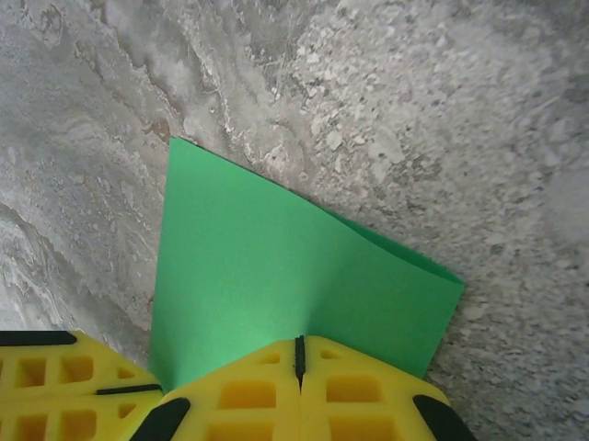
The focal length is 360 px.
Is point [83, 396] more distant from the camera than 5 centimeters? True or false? true
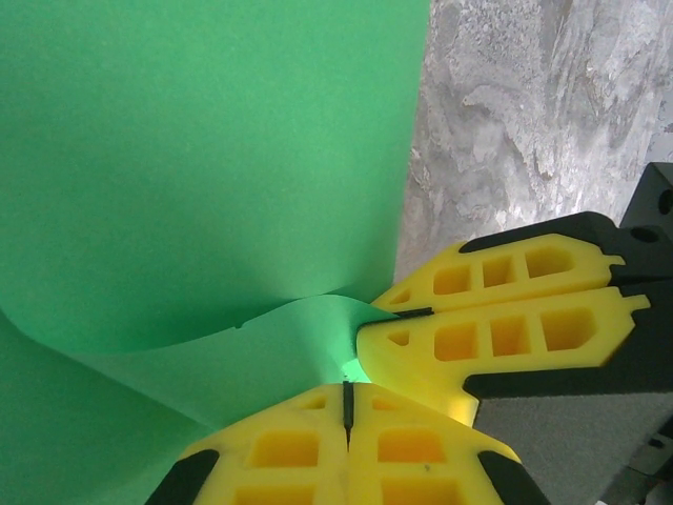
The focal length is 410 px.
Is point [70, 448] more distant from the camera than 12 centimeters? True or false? false
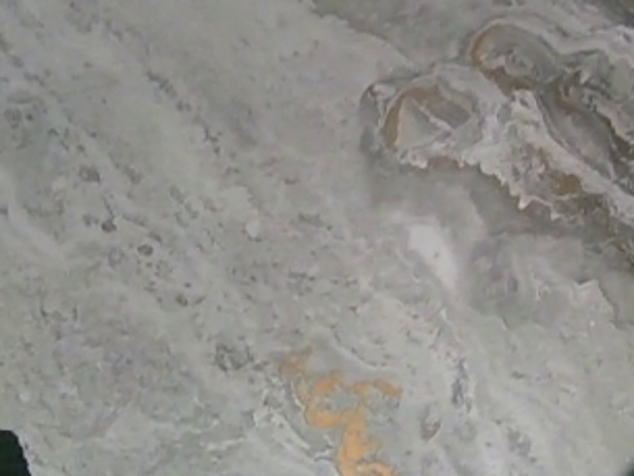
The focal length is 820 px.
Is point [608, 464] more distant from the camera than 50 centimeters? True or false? false
